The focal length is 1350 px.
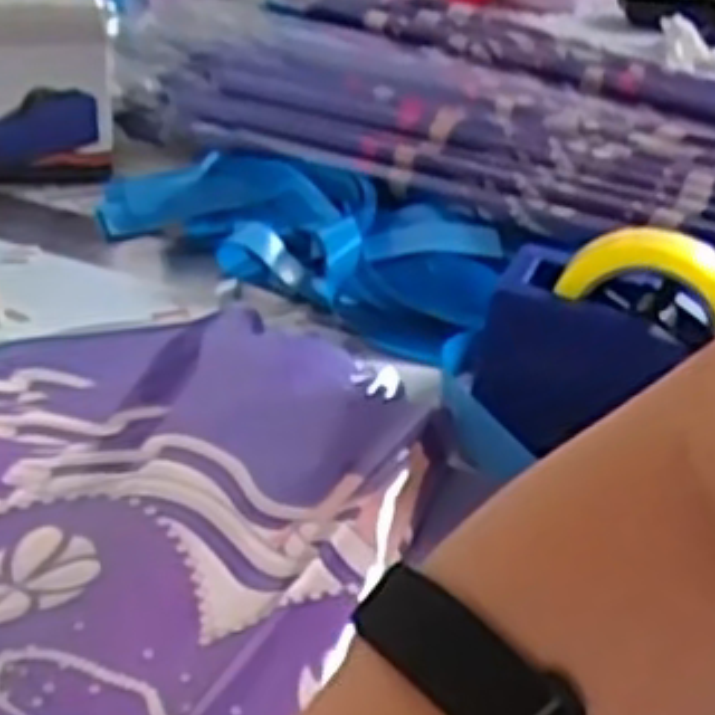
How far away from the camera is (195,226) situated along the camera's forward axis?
946 millimetres

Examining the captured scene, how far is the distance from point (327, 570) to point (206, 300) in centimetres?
29.7

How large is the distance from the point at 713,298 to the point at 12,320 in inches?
16.54

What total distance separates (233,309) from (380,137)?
19.9 centimetres

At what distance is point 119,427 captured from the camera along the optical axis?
0.75 m

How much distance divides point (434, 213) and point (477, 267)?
0.06 m

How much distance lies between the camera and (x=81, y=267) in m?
0.91

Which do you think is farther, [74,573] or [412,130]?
[412,130]

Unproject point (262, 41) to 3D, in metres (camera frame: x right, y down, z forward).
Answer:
(-0.077, -0.258, 1.103)

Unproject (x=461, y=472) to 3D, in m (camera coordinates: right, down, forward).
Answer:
(0.057, 0.062, 0.736)

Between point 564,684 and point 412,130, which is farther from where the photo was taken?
point 412,130

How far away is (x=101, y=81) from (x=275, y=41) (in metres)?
0.18

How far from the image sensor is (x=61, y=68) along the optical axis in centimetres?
96.7

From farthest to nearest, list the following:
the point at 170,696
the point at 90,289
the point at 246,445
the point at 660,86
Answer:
the point at 660,86, the point at 90,289, the point at 246,445, the point at 170,696

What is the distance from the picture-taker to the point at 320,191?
0.95 metres

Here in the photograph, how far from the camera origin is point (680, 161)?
3.165 feet

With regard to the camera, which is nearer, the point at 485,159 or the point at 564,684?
the point at 564,684

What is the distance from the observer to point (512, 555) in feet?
1.08

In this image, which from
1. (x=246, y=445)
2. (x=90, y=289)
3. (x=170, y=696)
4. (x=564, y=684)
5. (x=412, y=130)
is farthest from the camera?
(x=412, y=130)

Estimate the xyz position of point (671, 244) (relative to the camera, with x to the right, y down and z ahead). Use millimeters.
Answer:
(169, -61, 720)

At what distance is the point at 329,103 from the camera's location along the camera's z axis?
39.92 inches

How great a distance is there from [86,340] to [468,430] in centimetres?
24.4

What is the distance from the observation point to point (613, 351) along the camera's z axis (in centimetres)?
73.2
